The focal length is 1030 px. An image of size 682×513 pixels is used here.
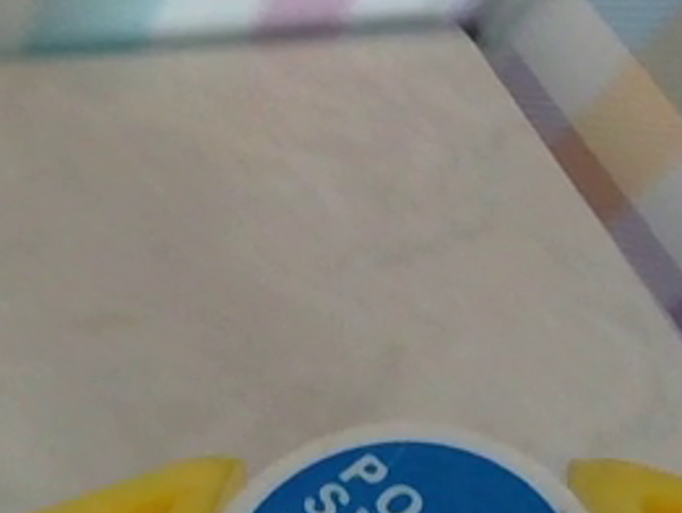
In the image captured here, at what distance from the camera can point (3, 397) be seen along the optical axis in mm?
503

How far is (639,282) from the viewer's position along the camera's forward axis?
0.77 m

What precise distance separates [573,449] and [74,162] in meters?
0.35

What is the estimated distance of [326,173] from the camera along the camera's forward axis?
0.69 m

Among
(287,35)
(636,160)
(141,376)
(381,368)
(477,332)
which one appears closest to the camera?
(141,376)

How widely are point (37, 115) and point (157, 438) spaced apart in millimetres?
209

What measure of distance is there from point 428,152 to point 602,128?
195mm

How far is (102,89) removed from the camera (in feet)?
2.10

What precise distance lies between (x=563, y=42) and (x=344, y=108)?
0.24 m

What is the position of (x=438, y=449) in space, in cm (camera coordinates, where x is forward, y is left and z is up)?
(8.3, -0.8, -1.5)

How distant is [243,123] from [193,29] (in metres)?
0.09

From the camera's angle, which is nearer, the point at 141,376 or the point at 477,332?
the point at 141,376

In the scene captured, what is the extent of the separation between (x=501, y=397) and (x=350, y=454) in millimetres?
573

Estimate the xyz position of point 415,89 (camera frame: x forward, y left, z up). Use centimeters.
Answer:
(78.3, -5.8, 13.0)

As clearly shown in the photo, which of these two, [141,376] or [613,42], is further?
[613,42]

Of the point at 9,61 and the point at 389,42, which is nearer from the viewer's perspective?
the point at 9,61

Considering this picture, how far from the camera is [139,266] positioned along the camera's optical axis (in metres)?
0.58

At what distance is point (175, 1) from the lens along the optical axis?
0.68m

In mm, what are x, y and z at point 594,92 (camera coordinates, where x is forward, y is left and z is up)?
(854, -217, 140)

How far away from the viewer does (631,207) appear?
852 millimetres

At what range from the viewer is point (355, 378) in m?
0.60

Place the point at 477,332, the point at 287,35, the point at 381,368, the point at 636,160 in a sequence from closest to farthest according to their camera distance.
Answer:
the point at 381,368 < the point at 477,332 < the point at 287,35 < the point at 636,160

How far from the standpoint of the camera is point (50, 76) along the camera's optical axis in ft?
2.05
